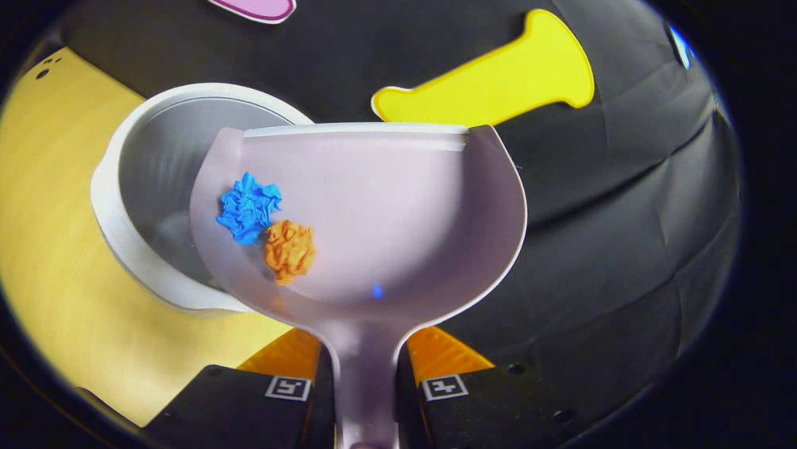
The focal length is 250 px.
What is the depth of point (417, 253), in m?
0.157
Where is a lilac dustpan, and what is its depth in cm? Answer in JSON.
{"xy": [402, 222], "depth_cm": 16.3}
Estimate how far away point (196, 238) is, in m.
0.117
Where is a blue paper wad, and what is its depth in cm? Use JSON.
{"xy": [248, 207], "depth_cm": 15.4}
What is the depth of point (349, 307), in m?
0.138
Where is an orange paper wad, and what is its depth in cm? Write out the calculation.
Location: (290, 250)
Edges: (264, 251), (316, 253)
Span in pixels = sqrt((316 - 264)^2 + (253 - 251)^2) = 52 px
Actual span ≈ 3.2 cm
Depth = focal length * actual span / span in pixels = 250 * 3.2 / 52 = 15.4 cm
